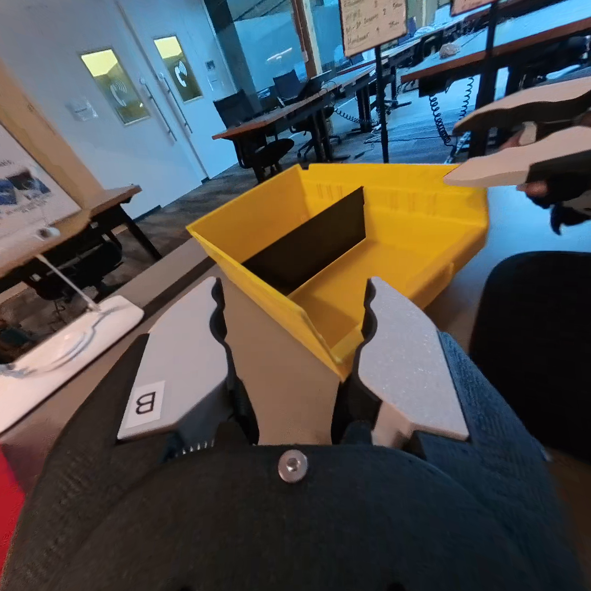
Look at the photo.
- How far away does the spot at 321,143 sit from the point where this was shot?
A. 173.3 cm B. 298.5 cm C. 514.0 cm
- B
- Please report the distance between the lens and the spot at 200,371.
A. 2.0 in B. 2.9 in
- B
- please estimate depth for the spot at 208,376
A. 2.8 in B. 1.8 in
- A
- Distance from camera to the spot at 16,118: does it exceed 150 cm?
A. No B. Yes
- B
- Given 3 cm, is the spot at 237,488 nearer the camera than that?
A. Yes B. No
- B
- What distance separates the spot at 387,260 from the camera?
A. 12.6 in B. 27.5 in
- A
